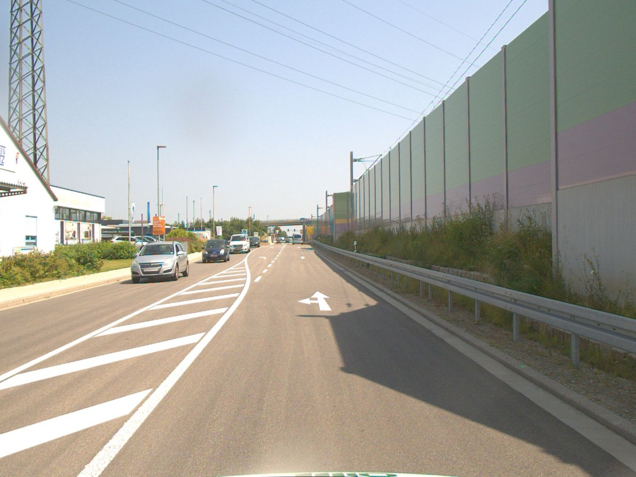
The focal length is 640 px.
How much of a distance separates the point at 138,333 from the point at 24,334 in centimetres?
216

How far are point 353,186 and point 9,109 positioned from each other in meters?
33.7

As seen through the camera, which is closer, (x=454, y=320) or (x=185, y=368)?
(x=185, y=368)

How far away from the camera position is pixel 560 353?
8489mm

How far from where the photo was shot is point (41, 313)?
14.5 meters

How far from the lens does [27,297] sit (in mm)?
17681

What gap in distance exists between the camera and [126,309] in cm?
1431

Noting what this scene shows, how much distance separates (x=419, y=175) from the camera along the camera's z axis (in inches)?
1248

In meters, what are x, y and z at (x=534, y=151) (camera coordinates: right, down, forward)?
(5.69, -2.18, 16.90)

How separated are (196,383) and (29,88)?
4531 cm

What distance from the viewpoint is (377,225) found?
144 feet

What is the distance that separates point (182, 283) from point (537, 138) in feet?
41.1

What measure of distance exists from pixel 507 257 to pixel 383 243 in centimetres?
2286

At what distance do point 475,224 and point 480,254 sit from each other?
4.08 feet

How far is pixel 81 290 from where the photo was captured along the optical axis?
2146 cm

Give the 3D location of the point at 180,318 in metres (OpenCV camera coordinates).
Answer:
(-2.64, 1.47, 12.32)

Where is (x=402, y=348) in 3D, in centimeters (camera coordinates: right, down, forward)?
(120, 148, 908)

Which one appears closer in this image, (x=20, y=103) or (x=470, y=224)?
(x=470, y=224)

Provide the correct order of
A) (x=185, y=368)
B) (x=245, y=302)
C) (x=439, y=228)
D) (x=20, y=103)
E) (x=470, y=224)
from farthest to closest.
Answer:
(x=20, y=103), (x=439, y=228), (x=470, y=224), (x=245, y=302), (x=185, y=368)

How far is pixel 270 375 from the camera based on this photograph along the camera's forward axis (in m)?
7.19

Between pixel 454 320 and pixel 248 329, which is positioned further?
pixel 454 320

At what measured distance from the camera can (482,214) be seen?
793 inches

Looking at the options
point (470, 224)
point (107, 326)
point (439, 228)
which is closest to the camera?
point (107, 326)
